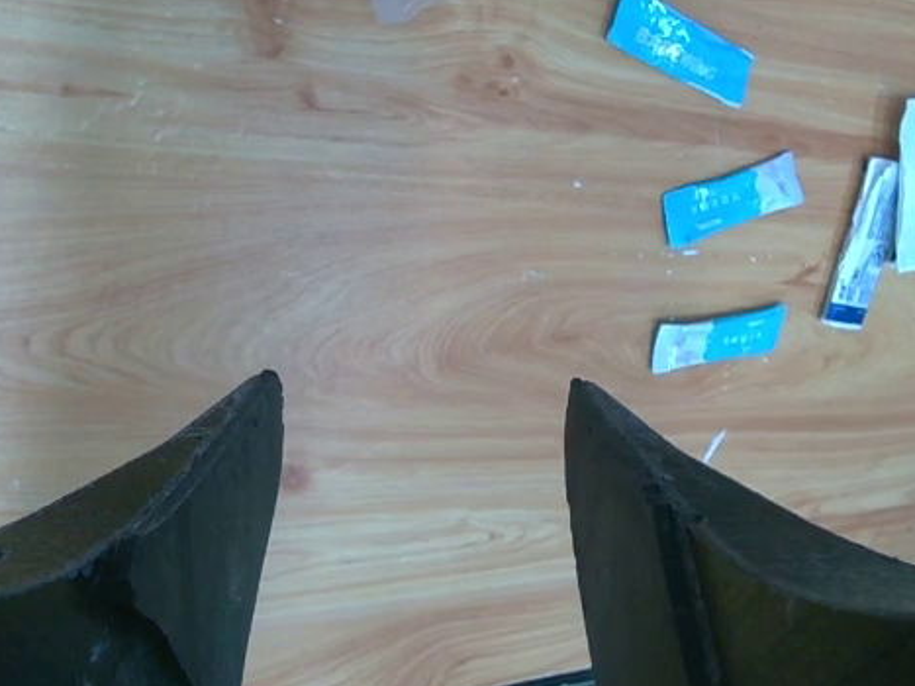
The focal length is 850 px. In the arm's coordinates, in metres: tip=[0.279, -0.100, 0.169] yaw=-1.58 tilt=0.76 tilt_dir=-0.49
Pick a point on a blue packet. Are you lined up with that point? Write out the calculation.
Blue packet: pixel (659, 36)
Where the gripper would land if lowered straight down: (237, 243)
Gap right in the image ≈ 0.168 m
Gap up in the image ≈ 0.075 m
Image right, in the arm's axes = (cos(yaw), sin(yaw)) = (cos(-1.58), sin(-1.58)) = (-0.009, -1.000)
Image up, in the arm's axes = (-sin(yaw), cos(yaw)) = (1.000, -0.009)
Move = gap right × image right + gap up × image up = 0.168 × (-0.009, -1.000) + 0.075 × (1.000, -0.009) = (0.073, -0.169) m
New position = tip + move = (0.279, -0.100) + (0.073, -0.169) = (0.352, -0.269) m
Length of the move = √(0.073² + (-0.169)²) = 0.184 m
Lined up (within 0.02 m)? 0.184 ≥ 0.02, so no
